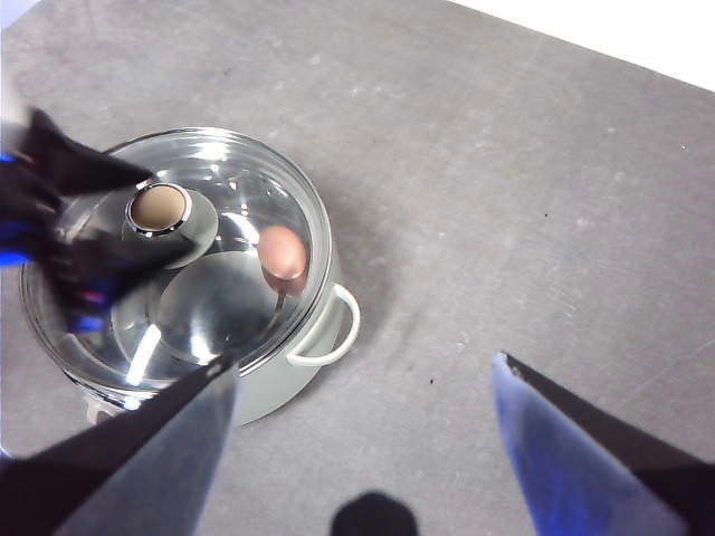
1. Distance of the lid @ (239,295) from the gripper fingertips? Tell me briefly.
Around 40.1 cm, I'd say.
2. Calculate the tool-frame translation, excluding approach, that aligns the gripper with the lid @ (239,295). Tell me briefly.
Move 12.8 cm to the left and 14.1 cm down.
